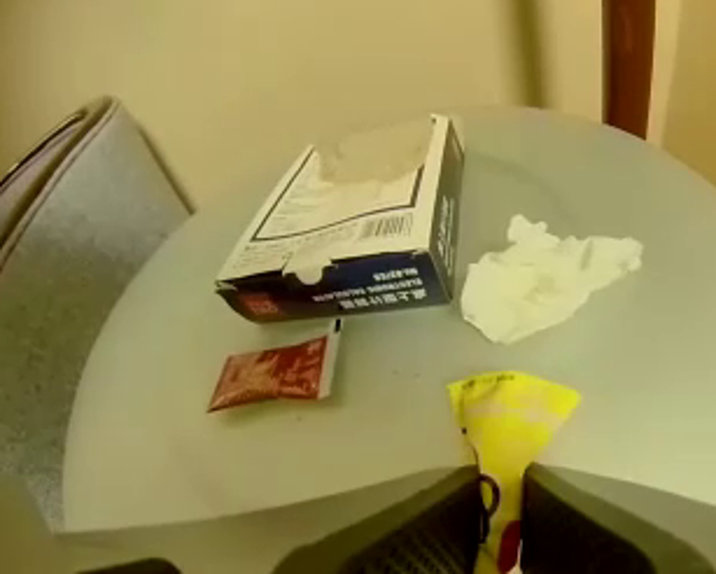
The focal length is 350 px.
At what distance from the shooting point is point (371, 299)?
0.180 m

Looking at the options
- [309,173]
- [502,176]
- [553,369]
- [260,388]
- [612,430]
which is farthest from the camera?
[309,173]

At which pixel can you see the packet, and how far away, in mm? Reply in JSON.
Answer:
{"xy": [274, 374], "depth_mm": 185}

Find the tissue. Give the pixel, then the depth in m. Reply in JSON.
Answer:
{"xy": [551, 278], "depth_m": 0.143}

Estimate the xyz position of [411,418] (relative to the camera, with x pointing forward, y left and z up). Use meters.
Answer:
(0.147, -0.020, -0.056)

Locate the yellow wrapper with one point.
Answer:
(504,423)

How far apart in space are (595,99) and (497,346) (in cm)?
72.7

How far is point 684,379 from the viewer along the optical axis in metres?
0.099

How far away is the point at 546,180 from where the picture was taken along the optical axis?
212 millimetres

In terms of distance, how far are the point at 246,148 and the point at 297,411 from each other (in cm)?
65.8

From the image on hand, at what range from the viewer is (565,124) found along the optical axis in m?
0.254

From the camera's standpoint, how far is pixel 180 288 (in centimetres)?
29.6

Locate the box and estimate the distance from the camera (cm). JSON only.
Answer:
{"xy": [351, 241], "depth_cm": 17.5}

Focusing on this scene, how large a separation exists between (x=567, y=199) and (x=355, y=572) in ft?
0.722

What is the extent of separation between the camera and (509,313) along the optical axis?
0.146m

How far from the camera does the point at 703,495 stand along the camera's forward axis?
0.072m

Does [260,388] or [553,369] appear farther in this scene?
[260,388]

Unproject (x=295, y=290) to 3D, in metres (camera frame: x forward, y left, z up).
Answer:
(0.188, 0.032, -0.002)

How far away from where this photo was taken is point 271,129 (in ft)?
2.245

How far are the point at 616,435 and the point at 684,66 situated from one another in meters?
0.835

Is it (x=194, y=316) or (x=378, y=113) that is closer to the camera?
(x=194, y=316)
